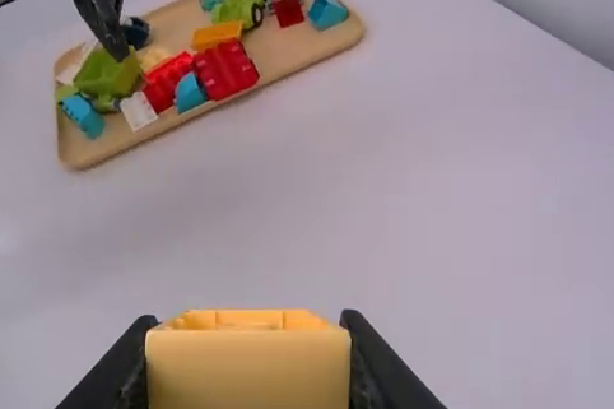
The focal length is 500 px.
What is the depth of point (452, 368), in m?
0.311
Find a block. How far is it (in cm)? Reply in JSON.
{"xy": [326, 12], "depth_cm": 57.9}
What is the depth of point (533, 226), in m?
0.358
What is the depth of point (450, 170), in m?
0.412
